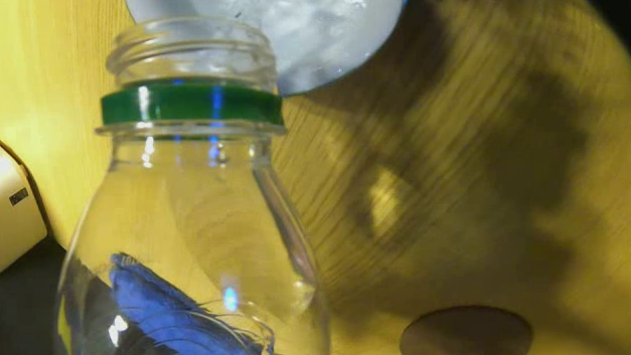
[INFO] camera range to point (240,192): 3 in
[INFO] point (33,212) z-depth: 13 in
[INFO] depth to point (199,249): 2 in
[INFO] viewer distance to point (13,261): 12 in
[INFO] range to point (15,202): 12 in
